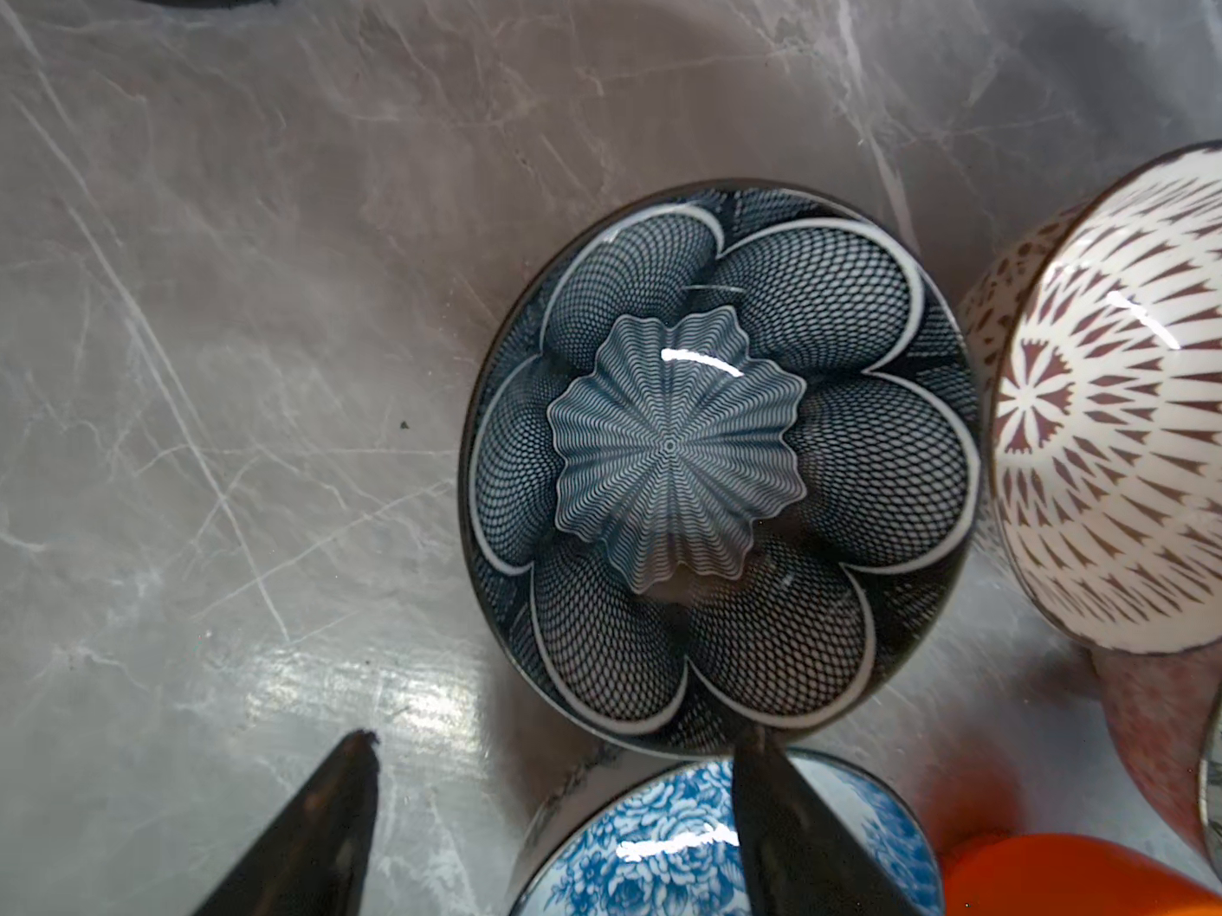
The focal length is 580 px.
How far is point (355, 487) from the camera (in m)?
0.164
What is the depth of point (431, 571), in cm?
17.2
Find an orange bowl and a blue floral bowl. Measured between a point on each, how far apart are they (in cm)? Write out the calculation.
Orange bowl: pixel (1048, 895), depth ≈ 17.2 cm
Blue floral bowl: pixel (719, 492), depth ≈ 16.2 cm
Difference in the image plane ≈ 15.1 cm
Depth difference = 17.2 - 16.2 = 1.0 cm
Distance = √(difference in the image plane² + depth difference²) = √(15.1² + 1.0²) = 15.1 cm
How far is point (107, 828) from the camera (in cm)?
16.9
